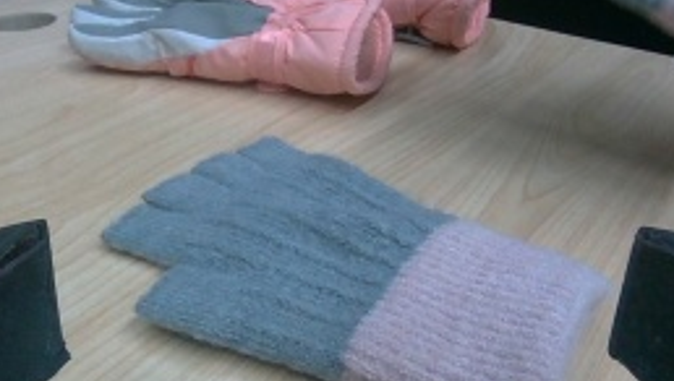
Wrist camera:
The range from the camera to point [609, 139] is 30 centimeters.
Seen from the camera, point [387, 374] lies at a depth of 14 centimeters.
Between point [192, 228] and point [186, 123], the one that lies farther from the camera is point [186, 123].
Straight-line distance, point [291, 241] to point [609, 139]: 19 centimeters.
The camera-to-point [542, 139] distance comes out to 30 centimeters.
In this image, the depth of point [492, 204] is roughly 24 centimeters.
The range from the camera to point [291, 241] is 19 centimeters.
